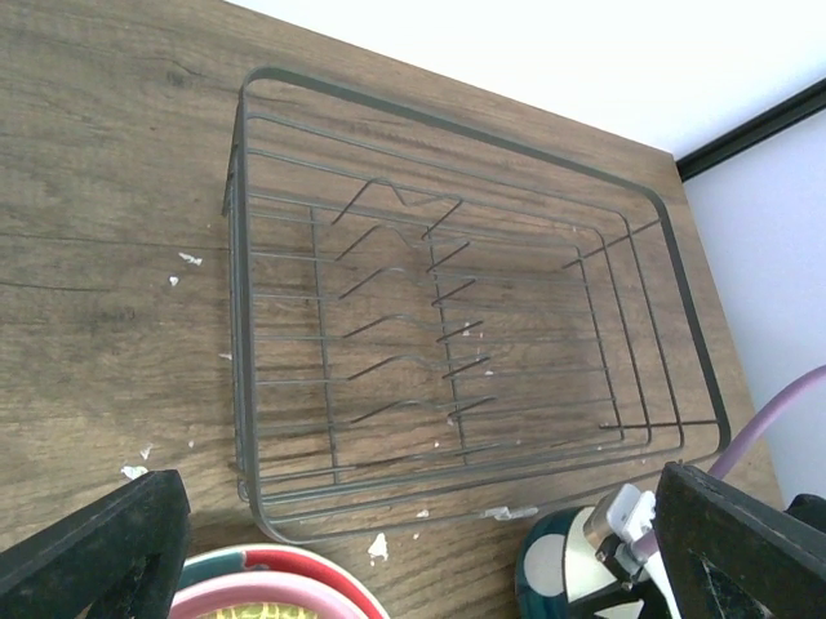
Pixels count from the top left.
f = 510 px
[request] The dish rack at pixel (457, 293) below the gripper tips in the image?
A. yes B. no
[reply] B
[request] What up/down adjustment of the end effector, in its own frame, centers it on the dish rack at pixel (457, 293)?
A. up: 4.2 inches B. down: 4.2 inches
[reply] B
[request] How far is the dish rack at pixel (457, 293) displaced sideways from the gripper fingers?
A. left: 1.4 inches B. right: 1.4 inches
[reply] B
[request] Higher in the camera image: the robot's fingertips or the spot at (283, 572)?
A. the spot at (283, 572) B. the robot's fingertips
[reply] B
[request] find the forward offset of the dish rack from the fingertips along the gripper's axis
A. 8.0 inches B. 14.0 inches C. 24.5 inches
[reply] B
